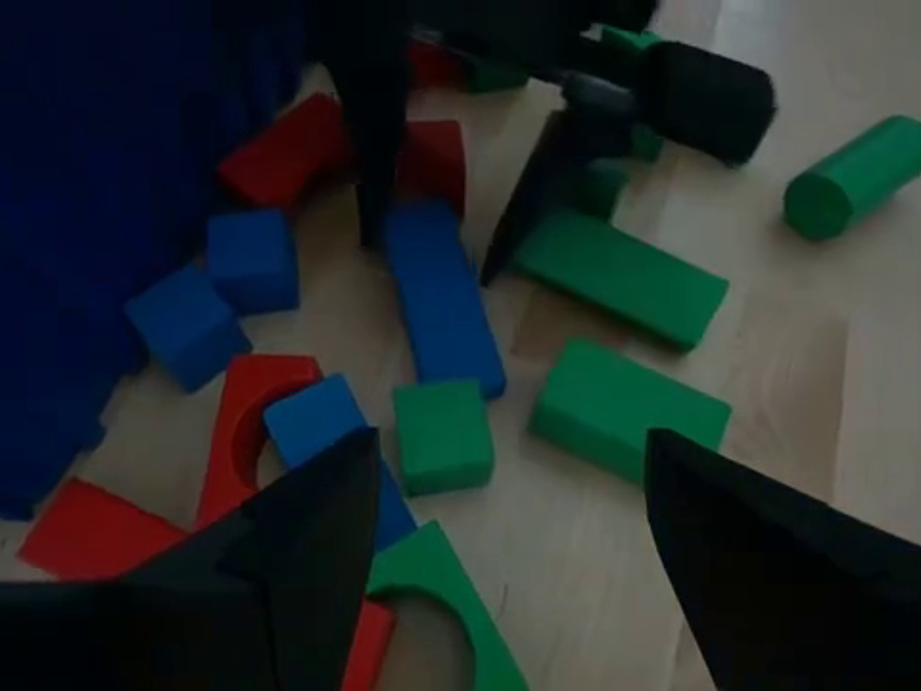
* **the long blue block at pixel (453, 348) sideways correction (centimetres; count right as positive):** -1.3
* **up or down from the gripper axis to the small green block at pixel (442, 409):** down
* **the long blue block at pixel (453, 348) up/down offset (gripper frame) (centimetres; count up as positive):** -2.2
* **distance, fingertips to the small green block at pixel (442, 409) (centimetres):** 9.7
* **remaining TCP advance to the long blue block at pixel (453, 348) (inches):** 4.8
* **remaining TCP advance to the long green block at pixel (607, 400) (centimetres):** 9.3
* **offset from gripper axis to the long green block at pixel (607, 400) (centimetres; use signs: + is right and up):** [3.8, -3.1]
